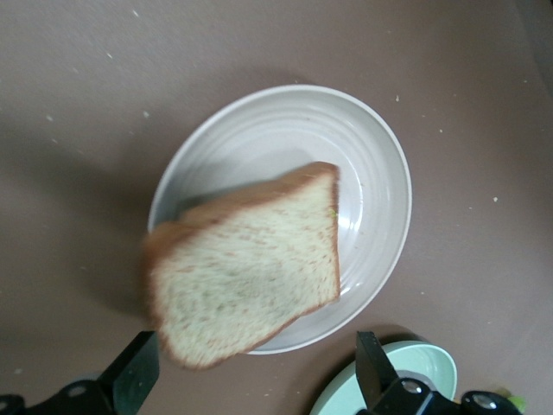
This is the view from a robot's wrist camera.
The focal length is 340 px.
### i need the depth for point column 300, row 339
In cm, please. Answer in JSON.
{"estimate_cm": 28}

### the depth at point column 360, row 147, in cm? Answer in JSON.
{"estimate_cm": 25}

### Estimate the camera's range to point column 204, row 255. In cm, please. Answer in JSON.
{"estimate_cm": 19}

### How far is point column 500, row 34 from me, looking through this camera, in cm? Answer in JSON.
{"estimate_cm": 29}

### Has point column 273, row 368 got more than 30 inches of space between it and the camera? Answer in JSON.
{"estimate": false}

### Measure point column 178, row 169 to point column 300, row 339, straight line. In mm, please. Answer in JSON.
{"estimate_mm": 174}

